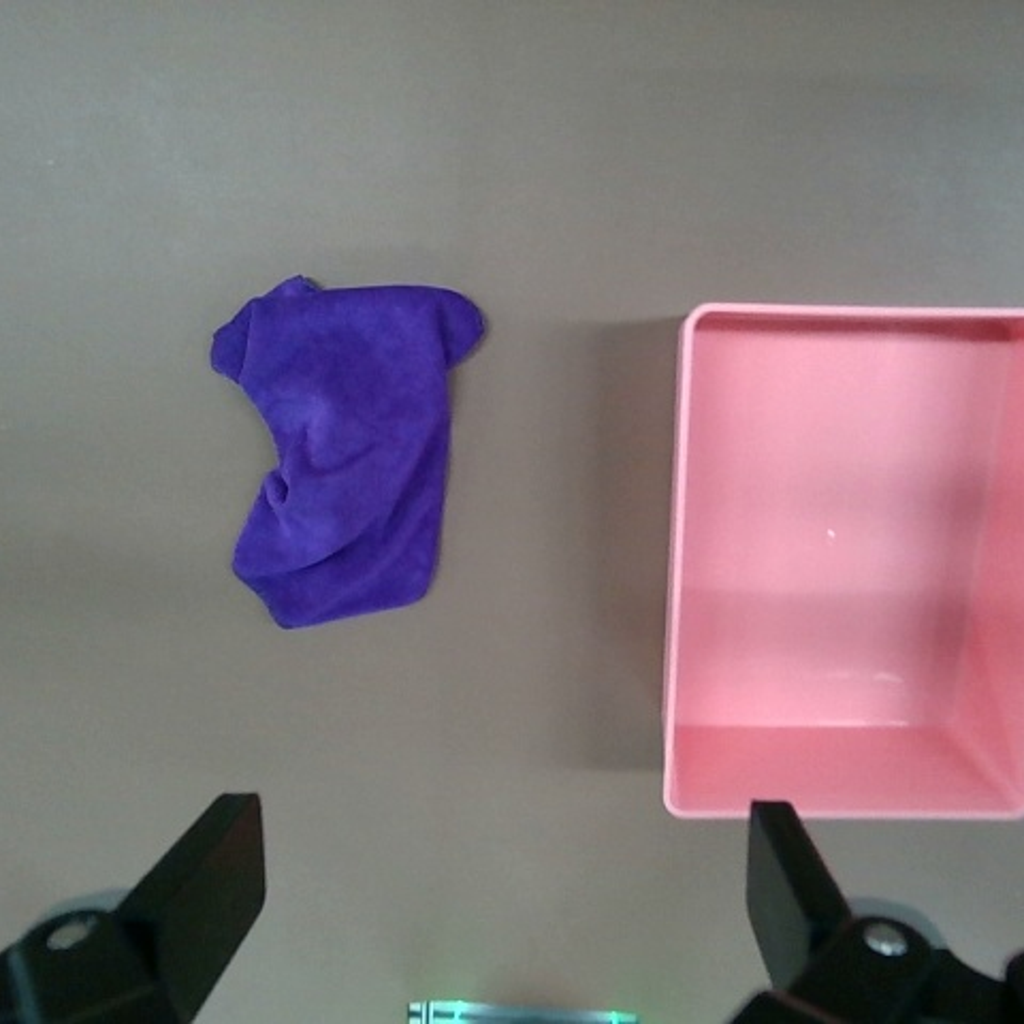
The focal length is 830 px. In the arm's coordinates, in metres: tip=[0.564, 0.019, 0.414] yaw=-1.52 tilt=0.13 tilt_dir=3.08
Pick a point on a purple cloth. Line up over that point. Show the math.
Purple cloth: pixel (342, 368)
Going straight down, the gripper lands at: (554, 455)
Error right in the image ≈ -0.136 m
Error up in the image ≈ 0.064 m
Image right, in the arm's axes = (cos(yaw), sin(yaw)) = (cos(-1.52), sin(-1.52)) = (0.051, -0.999)
Image up, in the arm's axes = (-sin(yaw), cos(yaw)) = (0.999, 0.051)
Move = error right * image right + error up * image up = -0.136 * (0.051, -0.999) + 0.064 * (0.999, 0.051) = (0.057, 0.139) m
Target = tip + move = (0.564, 0.019) + (0.057, 0.139) = (0.621, 0.158) m
Distance to move = sqrt(0.057^2 + 0.139^2) = 0.150 m
Lined up to begin with (within 0.02 m)? 0.150 >= 0.02, so no
